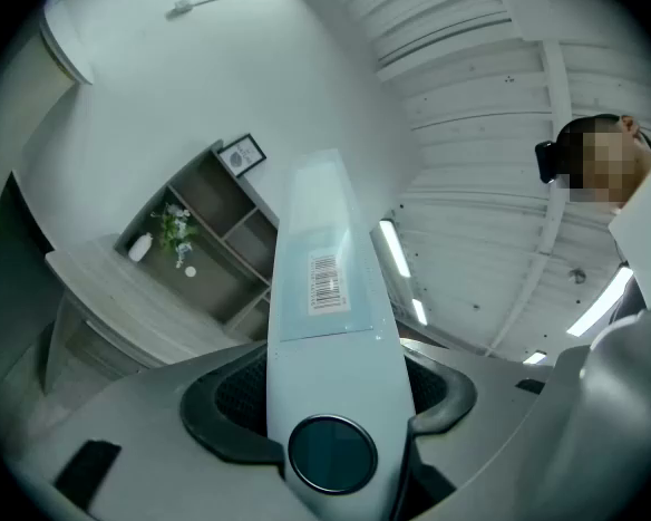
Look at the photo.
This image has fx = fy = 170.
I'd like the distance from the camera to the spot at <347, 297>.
9.8 centimetres
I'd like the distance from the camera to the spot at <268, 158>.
74.8 centimetres
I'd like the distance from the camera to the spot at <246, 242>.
80.1 centimetres
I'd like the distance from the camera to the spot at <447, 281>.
261.1 centimetres
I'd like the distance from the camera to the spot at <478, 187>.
122.6 centimetres
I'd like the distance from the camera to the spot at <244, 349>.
8.6 centimetres
